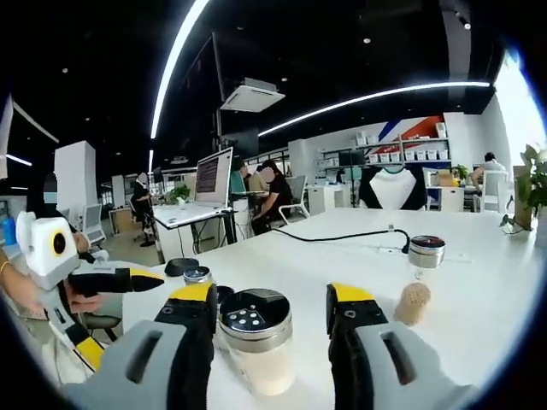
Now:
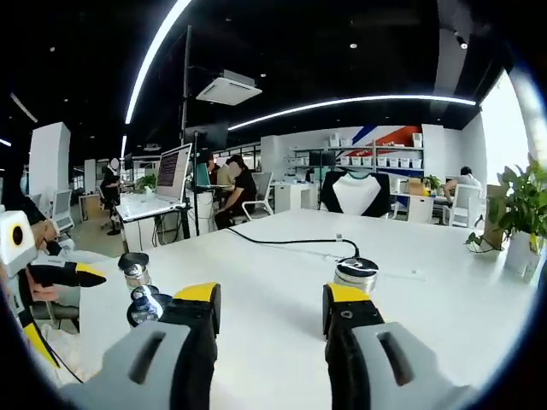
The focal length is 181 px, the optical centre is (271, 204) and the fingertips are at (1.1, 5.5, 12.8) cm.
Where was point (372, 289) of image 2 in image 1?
[439, 266]
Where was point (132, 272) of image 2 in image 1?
[194, 274]
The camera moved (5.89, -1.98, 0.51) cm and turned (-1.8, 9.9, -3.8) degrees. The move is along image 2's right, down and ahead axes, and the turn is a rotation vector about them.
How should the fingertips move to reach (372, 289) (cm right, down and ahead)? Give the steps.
Match in image 1: (439, 266)
Lens distortion: too large to triangulate
Depth by eye ≈ 16.6 cm
Right of the camera ≈ 11.6 cm
Down from the camera ≈ 9.7 cm
From the fingertips = (right, down, depth) − fingertips = (11.6, 9.7, 16.6) − (1.1, 5.5, 12.8) = (10.5, 4.2, 3.8) cm
Is that point where the fingertips would close? no
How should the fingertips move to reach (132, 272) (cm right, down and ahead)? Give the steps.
Match in image 1: (194, 274)
Lens distortion: too large to triangulate
Depth by eye ≈ 20.6 cm
Right of the camera ≈ -21.7 cm
Down from the camera ≈ 10.6 cm
From the fingertips = (right, down, depth) − fingertips = (-21.7, 10.6, 20.6) − (1.1, 5.5, 12.8) = (-22.8, 5.1, 7.8) cm
Is that point where the fingertips would close? no
